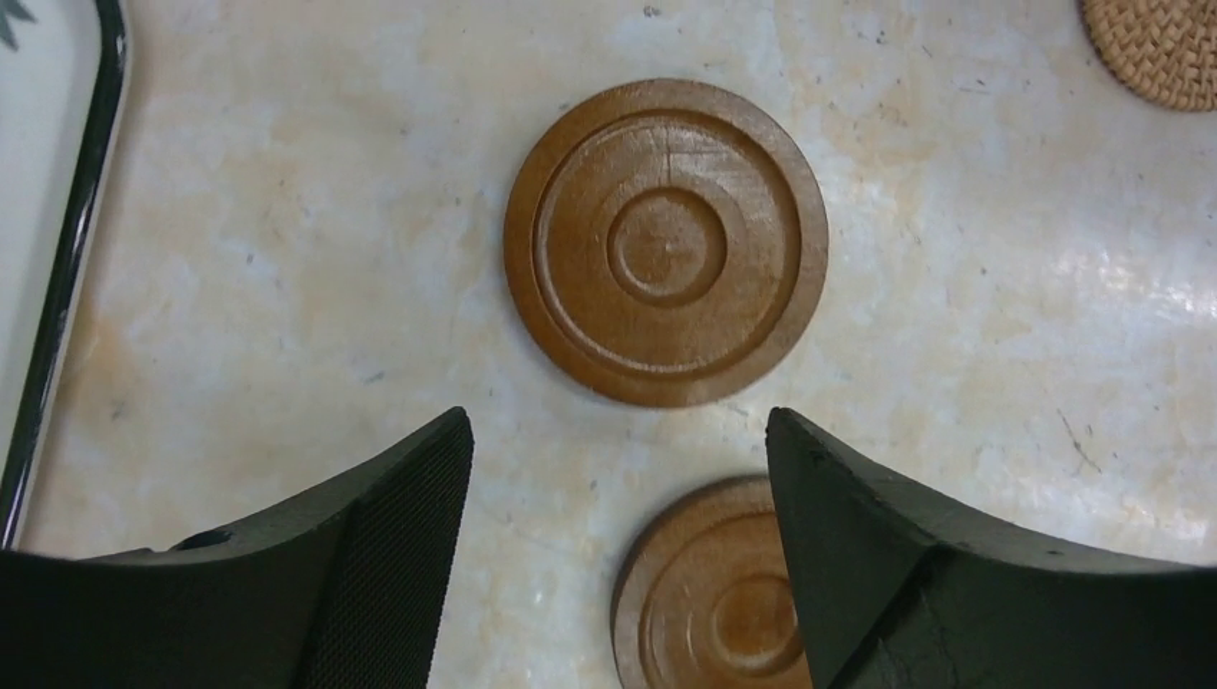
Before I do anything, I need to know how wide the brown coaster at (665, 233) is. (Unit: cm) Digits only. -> 10.9
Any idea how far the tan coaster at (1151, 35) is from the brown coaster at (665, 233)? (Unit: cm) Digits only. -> 19.5
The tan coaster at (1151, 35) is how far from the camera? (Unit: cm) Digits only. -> 22.5
